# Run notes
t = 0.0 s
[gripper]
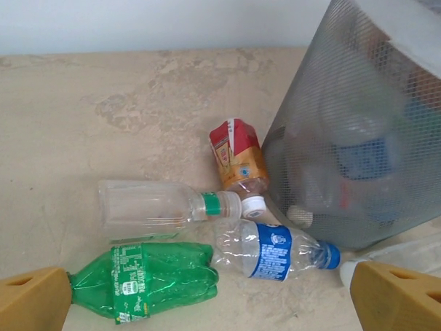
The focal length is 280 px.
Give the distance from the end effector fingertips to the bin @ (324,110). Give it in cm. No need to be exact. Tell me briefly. The gap is 23 centimetres.
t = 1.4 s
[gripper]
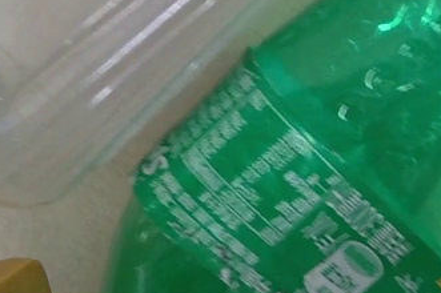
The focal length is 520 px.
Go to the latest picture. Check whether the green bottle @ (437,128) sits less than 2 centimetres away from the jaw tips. No.
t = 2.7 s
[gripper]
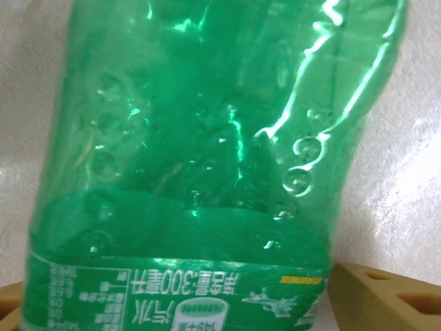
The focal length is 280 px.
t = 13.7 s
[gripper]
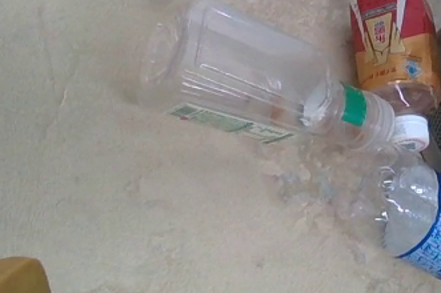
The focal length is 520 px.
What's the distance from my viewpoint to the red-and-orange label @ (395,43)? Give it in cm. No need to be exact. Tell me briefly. About 37 centimetres.
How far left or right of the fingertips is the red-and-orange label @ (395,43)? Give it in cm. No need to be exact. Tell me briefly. 7 centimetres right.
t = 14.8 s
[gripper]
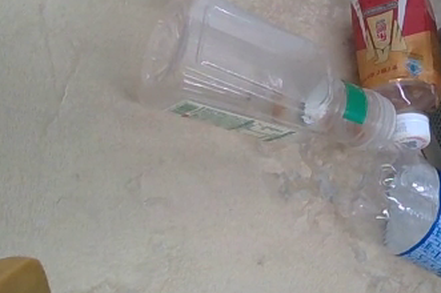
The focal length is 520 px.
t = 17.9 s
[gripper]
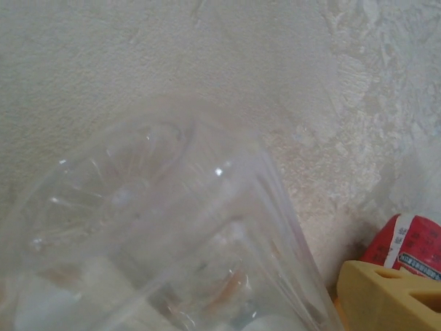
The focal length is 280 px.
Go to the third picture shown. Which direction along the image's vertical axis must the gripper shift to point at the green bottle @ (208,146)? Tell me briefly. Go up to aim at the green bottle @ (208,146).
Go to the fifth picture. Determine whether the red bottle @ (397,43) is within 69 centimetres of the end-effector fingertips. Yes.
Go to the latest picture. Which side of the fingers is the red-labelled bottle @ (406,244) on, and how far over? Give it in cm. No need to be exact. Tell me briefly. Roughly 11 centimetres right for the red-labelled bottle @ (406,244).
